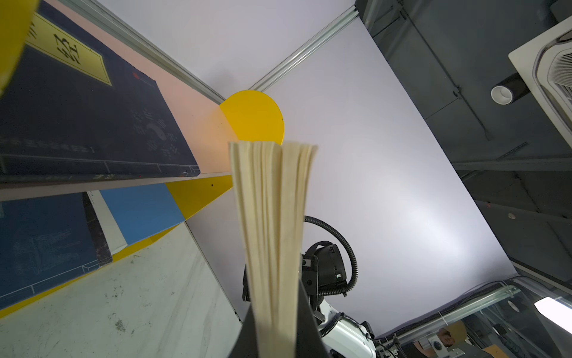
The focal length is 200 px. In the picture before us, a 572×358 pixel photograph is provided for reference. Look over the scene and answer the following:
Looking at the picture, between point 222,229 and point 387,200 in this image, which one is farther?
point 222,229

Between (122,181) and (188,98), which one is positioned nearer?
(122,181)

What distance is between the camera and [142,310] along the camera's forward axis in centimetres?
50.8

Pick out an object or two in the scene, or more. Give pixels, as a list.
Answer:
- cream page block [272,217]

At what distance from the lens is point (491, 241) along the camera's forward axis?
2.217 feet

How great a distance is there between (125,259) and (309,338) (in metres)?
0.66

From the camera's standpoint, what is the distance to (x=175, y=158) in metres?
0.23

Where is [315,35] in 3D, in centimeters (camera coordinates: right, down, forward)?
(12.3, -46.6, 71.3)

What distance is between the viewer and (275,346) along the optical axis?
65 millimetres

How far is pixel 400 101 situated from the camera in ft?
2.30

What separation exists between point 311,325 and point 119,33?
1.539ft

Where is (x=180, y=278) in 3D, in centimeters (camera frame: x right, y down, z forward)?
(-32.5, 31.0, 65.2)

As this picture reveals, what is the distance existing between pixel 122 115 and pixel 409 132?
79.2 cm

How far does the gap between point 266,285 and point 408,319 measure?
3.099 ft

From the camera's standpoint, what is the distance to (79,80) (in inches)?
6.07

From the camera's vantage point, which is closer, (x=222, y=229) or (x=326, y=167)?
(x=326, y=167)

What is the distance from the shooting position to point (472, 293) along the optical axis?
69.4cm

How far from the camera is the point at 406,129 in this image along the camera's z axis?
2.304 feet
